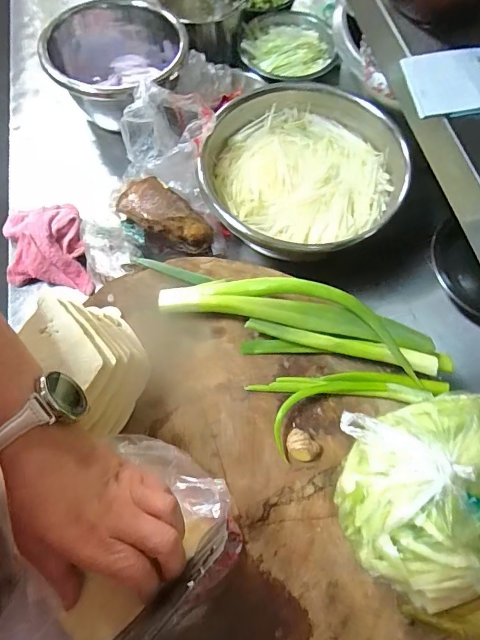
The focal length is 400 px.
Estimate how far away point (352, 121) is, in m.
0.49
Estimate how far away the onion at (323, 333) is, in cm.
39.1
